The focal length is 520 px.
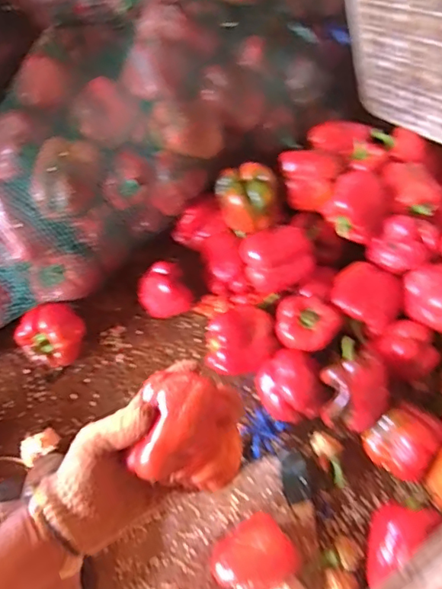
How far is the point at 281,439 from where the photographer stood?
771 millimetres

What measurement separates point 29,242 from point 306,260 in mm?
406

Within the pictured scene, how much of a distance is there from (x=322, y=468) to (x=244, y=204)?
410mm

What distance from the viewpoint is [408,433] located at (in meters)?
0.703

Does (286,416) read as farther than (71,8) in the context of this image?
No

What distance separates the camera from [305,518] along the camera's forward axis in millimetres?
712

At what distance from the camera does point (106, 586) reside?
0.682 m

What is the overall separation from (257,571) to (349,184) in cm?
54.1

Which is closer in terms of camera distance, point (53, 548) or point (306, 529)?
point (53, 548)

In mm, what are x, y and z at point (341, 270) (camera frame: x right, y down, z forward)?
(194, -38, 830)

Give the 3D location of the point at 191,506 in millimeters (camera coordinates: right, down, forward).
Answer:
(-39, 289, 728)

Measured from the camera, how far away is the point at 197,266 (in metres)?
0.945

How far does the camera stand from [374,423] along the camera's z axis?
72.8cm

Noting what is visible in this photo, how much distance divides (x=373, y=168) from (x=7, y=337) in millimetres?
635

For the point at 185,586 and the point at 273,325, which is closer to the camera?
the point at 185,586

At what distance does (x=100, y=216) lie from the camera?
81.9 cm

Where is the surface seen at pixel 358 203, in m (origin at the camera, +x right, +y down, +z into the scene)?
(0.207, -0.136, 0.773)

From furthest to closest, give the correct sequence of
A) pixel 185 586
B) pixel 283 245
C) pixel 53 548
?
pixel 283 245 → pixel 185 586 → pixel 53 548

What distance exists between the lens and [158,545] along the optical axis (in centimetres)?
70.3

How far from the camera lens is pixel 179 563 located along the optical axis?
27.15 inches

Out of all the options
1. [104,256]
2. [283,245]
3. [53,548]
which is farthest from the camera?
[104,256]

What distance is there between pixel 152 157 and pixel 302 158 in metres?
0.243

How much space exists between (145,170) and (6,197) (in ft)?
0.651
